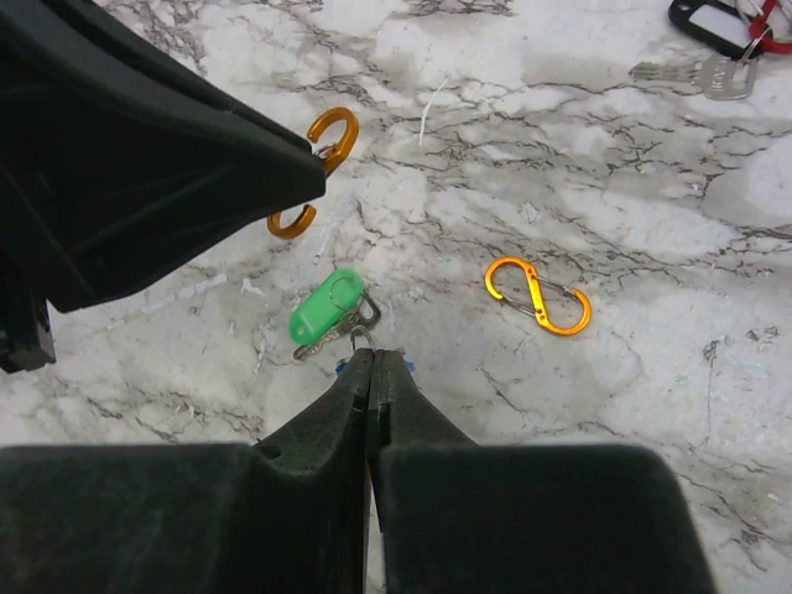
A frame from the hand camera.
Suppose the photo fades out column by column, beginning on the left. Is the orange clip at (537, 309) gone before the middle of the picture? no
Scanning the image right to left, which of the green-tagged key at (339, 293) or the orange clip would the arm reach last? the green-tagged key
